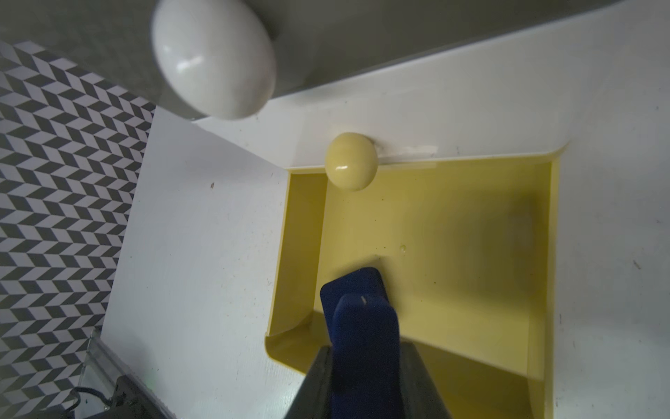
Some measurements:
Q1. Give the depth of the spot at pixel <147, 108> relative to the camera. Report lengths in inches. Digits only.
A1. 22.2

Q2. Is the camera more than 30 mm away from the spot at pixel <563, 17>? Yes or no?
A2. Yes

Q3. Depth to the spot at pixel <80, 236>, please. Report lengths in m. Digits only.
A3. 0.491

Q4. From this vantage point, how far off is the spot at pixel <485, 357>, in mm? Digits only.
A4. 169

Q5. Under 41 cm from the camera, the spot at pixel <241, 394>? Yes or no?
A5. Yes

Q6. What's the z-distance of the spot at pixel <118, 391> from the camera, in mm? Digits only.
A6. 399

